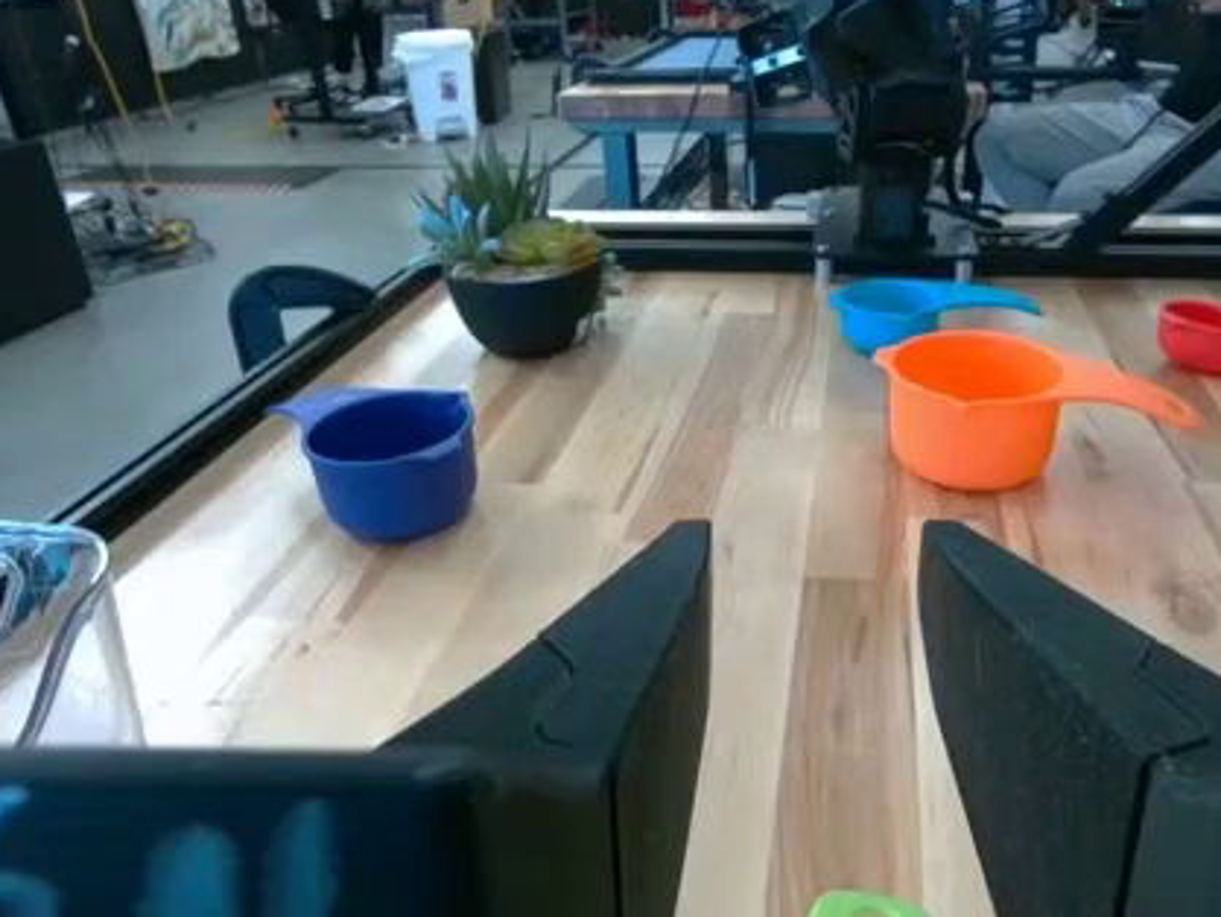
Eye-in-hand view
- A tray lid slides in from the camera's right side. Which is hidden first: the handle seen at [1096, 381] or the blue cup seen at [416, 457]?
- the handle
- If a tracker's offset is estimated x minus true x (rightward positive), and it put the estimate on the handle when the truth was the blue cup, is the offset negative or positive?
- positive
